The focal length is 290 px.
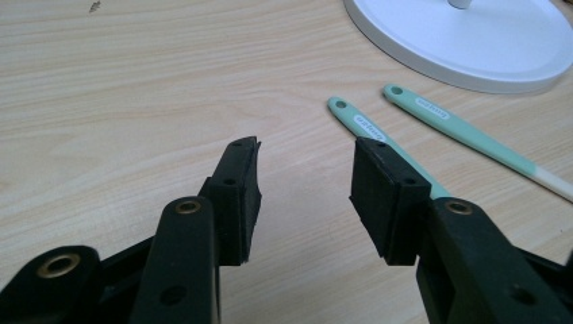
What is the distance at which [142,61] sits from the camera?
0.20 meters

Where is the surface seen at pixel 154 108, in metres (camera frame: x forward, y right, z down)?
(0.178, -0.080, -0.033)

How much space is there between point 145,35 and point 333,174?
169 millimetres

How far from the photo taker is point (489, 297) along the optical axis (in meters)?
0.05

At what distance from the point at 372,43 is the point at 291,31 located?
67mm

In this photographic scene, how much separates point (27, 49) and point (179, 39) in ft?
0.31

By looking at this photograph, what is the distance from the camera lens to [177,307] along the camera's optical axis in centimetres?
4.8

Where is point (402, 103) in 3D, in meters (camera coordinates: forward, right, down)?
(0.198, 0.078, -0.040)

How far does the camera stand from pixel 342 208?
0.16 m

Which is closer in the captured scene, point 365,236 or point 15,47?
point 365,236

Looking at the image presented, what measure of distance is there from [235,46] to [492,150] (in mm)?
189

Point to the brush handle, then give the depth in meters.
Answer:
[365,124], 0.182 meters

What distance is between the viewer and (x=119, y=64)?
7.66 inches

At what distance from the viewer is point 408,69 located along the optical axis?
0.23 meters

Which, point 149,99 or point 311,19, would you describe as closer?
point 149,99

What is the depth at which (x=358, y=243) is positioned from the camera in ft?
0.49

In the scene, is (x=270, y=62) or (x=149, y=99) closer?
(x=149, y=99)

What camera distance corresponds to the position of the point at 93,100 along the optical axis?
0.579 ft
